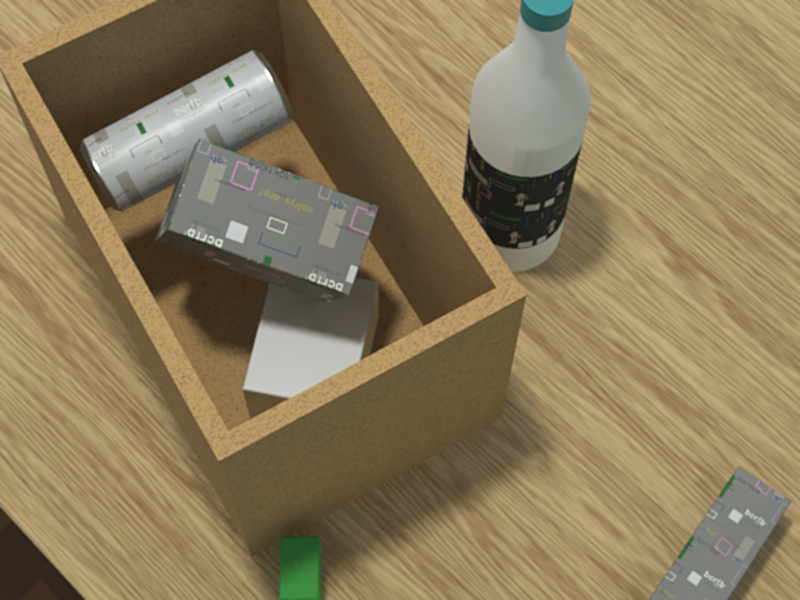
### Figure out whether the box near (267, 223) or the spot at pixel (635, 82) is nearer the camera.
The box near (267, 223)

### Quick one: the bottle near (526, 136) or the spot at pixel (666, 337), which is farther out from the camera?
The spot at pixel (666, 337)

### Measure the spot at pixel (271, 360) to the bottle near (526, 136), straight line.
Approximately 23.3 cm

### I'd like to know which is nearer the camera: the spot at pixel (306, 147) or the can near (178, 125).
The can near (178, 125)

